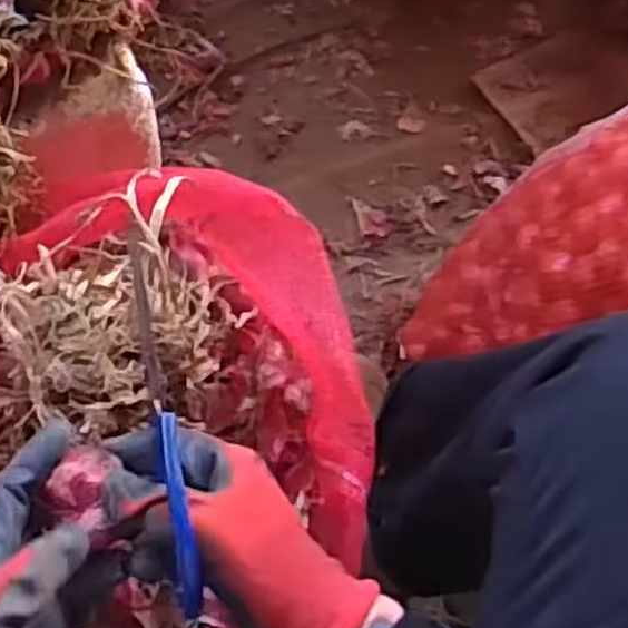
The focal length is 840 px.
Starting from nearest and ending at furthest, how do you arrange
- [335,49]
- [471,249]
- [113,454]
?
[113,454] < [471,249] < [335,49]

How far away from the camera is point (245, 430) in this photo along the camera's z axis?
59.8cm

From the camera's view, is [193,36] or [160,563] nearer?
[160,563]

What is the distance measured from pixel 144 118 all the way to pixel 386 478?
377 mm

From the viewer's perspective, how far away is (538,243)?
2.444ft

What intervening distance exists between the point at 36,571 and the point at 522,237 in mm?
513

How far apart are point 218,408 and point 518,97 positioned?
0.75m

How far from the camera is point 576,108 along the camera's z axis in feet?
4.44

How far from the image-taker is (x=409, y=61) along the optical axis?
118.1 centimetres

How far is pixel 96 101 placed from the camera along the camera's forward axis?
2.247ft

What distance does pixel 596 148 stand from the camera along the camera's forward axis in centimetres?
71.3

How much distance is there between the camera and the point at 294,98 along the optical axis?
110.9 cm

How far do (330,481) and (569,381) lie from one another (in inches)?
6.13

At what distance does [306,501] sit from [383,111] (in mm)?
674

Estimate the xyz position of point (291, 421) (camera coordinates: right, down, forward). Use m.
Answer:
(-0.018, 0.071, 0.598)

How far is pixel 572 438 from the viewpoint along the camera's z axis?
49.3 centimetres

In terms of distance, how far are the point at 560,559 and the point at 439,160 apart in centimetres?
71.1

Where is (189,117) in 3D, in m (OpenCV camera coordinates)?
(-0.160, -0.255, 1.059)

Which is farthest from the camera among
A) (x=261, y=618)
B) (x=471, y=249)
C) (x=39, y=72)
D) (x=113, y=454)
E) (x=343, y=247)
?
(x=343, y=247)

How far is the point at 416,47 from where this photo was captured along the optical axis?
1.19 meters

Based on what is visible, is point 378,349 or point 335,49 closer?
point 378,349

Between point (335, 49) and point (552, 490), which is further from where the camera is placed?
point (335, 49)

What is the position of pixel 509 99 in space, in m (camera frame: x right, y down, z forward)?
(0.261, -0.291, 1.152)
